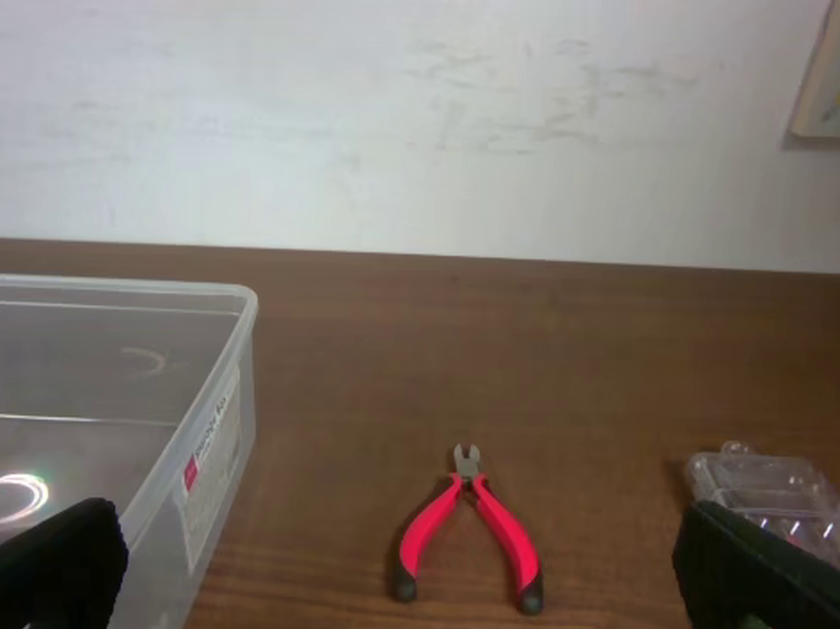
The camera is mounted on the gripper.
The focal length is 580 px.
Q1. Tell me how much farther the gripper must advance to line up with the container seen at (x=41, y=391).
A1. I'd say 0.239 m.

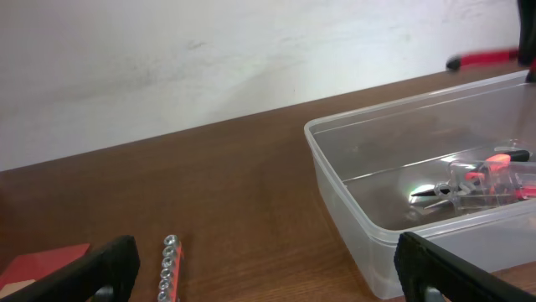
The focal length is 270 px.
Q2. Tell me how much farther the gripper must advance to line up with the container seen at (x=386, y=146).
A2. I'd say 0.251 m.

